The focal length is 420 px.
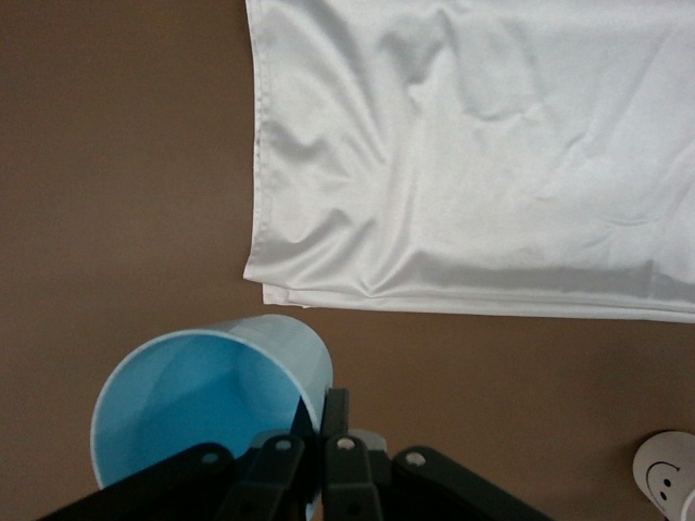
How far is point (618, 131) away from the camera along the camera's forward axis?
0.431m

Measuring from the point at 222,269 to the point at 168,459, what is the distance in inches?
15.08

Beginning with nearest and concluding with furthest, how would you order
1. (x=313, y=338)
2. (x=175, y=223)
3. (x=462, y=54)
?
(x=313, y=338), (x=462, y=54), (x=175, y=223)

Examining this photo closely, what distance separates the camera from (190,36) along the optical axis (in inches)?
17.57

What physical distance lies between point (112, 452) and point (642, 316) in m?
0.500

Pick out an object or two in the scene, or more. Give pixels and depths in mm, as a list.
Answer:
- blue cup [206,390]: 196 mm

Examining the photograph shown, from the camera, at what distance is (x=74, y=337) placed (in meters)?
0.499

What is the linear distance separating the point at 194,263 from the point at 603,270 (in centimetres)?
44.8

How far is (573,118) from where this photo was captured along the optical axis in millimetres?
432

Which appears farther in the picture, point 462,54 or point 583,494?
point 583,494

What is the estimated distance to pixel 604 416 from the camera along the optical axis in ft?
1.550

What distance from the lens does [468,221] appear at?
45.1 centimetres

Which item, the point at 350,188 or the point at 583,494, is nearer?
the point at 350,188

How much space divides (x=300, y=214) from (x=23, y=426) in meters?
0.438

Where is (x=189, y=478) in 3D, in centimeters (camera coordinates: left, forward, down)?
(3.9, 10.1, 5.2)

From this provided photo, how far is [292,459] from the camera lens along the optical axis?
11.1cm

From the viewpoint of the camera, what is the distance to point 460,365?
18.69 inches

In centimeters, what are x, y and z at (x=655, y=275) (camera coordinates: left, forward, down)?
(-32.4, 44.4, 1.1)
